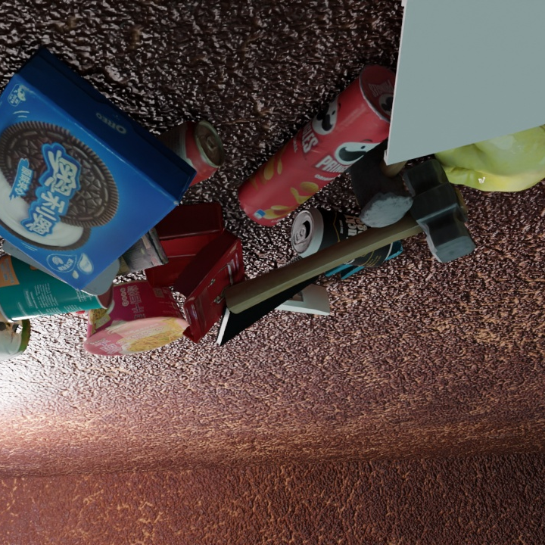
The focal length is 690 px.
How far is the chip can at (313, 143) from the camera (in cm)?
78.4
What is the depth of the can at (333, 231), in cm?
96.7
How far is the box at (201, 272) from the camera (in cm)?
97.6
